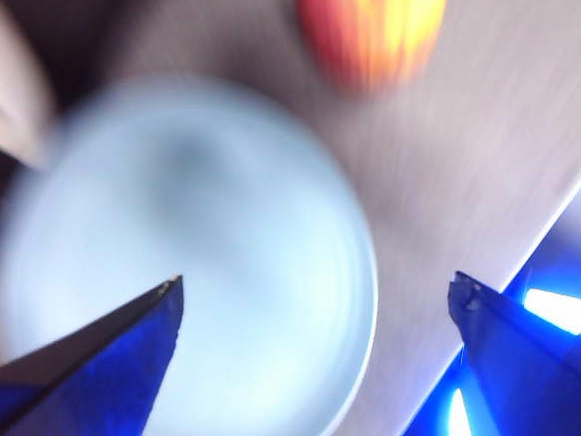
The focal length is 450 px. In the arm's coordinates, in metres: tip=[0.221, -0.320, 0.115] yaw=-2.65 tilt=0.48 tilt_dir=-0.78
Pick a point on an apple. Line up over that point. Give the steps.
Apple: pixel (376, 12)
Spot straight below the gripper: (349, 268)
Error right in the image ≈ 0.018 m
Error up in the image ≈ 0.110 m
Image right, in the arm's axes = (cos(yaw), sin(yaw)) = (cos(-2.65), sin(-2.65)) = (-0.882, -0.472)
Image up, in the arm's axes = (-sin(yaw), cos(yaw)) = (0.472, -0.882)
Move = error right · image right + error up · image up = 0.018 · (-0.882, -0.472) + 0.110 · (0.472, -0.882) = (0.036, -0.106) m
New position = tip + move = (0.221, -0.320) + (0.036, -0.106) = (0.257, -0.426) m
Length of the move = √(0.036² + (-0.106)²) = 0.112 m
Lined up to begin with (within 0.02 m)? 0.112 ≥ 0.02, so no
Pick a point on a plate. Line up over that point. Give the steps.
Plate: pixel (193, 257)
Spot straight below the gripper: (349, 268)
Error right in the image ≈ -0.084 m
Error up in the image ≈ 0.006 m
Image right, in the arm's axes = (cos(yaw), sin(yaw)) = (cos(-2.65), sin(-2.65)) = (-0.882, -0.472)
Image up, in the arm's axes = (-sin(yaw), cos(yaw)) = (0.472, -0.882)
Move = error right · image right + error up · image up = -0.084 · (-0.882, -0.472) + 0.006 · (0.472, -0.882) = (0.077, 0.034) m
New position = tip + move = (0.221, -0.320) + (0.077, 0.034) = (0.298, -0.286) m
Length of the move = √(0.077² + 0.034²) = 0.084 m
Lined up to begin with (within 0.02 m)? 0.084 ≥ 0.02, so no
